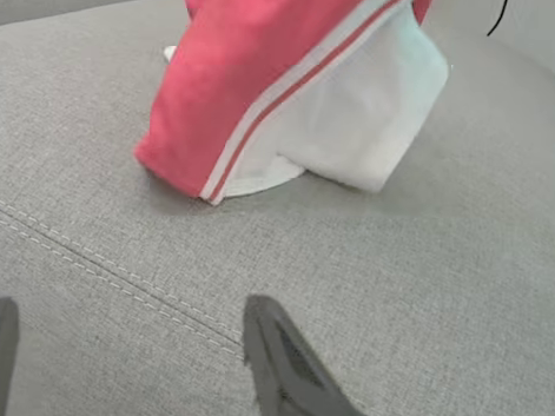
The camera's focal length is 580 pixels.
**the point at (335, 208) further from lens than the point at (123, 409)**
Yep

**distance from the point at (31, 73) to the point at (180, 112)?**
15.1 cm

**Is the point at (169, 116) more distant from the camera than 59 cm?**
Nope

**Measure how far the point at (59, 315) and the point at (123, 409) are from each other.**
5.4 cm

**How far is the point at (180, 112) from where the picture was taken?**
28.1 cm

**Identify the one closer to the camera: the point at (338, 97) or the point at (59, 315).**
The point at (59, 315)

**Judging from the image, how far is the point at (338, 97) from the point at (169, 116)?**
9.7 cm

